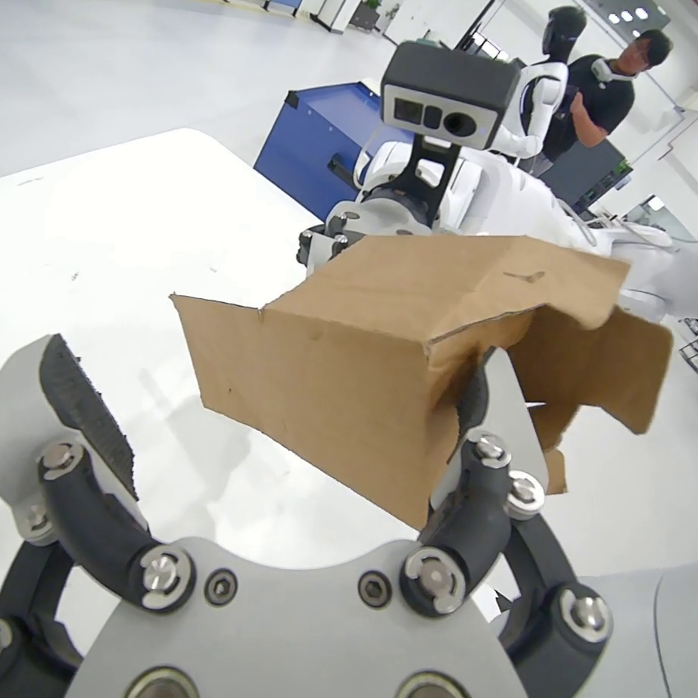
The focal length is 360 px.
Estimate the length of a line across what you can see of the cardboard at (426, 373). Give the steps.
Real size ~ 17.8 cm
Opposite edges: (241, 421), (640, 319)
Size in the image = sqrt((640 - 241)**2 + (421 - 319)**2) = 412 px
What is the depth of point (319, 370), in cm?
14.2
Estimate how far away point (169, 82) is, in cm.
228.4
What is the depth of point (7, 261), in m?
0.332
